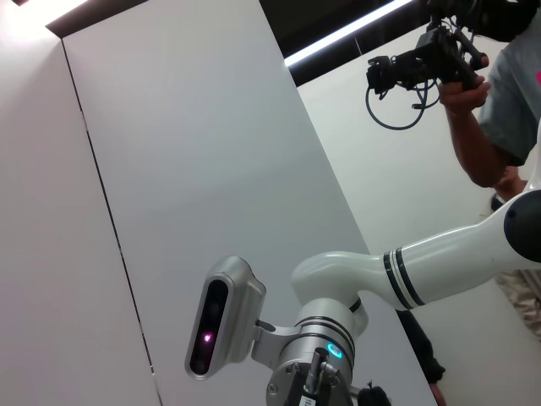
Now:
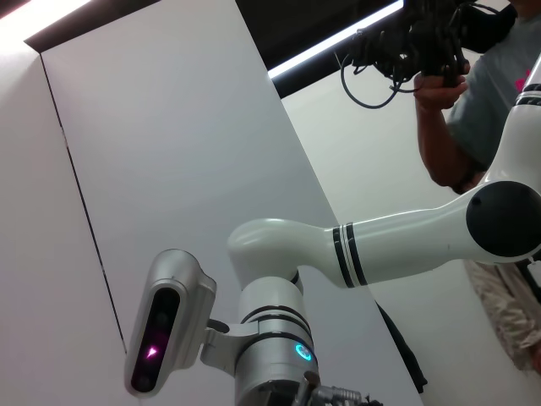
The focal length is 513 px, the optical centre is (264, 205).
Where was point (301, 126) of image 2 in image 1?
[316, 115]
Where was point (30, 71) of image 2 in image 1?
[51, 56]
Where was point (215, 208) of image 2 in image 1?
[231, 194]
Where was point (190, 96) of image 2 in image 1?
[207, 83]
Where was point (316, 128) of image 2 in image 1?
[331, 118]
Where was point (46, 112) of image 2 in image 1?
[67, 97]
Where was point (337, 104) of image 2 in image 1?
[353, 93]
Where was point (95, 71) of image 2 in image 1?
[114, 57]
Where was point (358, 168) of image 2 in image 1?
[373, 158]
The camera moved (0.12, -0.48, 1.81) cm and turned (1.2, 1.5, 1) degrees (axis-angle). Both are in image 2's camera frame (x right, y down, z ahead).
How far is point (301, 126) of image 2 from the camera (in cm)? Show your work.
Same point in image 1: (316, 115)
Lens distortion: small
Corrected for the turn = (316, 115) rotated by (-1.2, -1.5, -1) degrees = (301, 125)
Disparity in y = 125 − 126 = -1 px, too small to triangulate
Depth by eye ≈ 316.5 cm
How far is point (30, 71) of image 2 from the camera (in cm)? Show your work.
Same point in image 1: (51, 56)
Lens distortion: small
Corrected for the turn = (51, 56) rotated by (-1.2, -1.5, -1) degrees = (34, 70)
Disparity in x = 34 − 30 = 4 px, too small to triangulate
Depth by eye ≈ 101.9 cm
